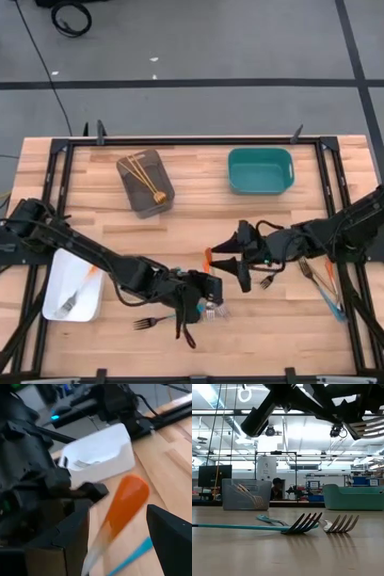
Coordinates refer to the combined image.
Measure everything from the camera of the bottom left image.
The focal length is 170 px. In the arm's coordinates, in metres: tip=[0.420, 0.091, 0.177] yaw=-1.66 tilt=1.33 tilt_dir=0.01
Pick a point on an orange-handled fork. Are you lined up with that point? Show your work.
Orange-handled fork: pixel (122, 507)
Going straight down, the gripper lands at: (120, 510)
Gap right in the picture ≈ 0.002 m
Gap up in the picture ≈ -0.001 m
Picture right, in the arm's axes = (cos(yaw), sin(yaw)) = (cos(-1.66), sin(-1.66)) = (-0.089, -0.996)
Picture up, in the arm's axes = (-sin(yaw), cos(yaw)) = (0.996, -0.089)
Move = gap right × picture right + gap up × picture up = 0.002 × (-0.089, -0.996) + (-0.001) × (0.996, -0.089) = (-0.001, -0.002) m
Goal = tip + move = (0.420, 0.091) + (-0.001, -0.002) = (0.419, 0.089) m
Distance to move = √((-0.001)² + (-0.002)²) = 0.002 m
Lined up (within 0.02 m)? 0.002 < 0.02, so yes
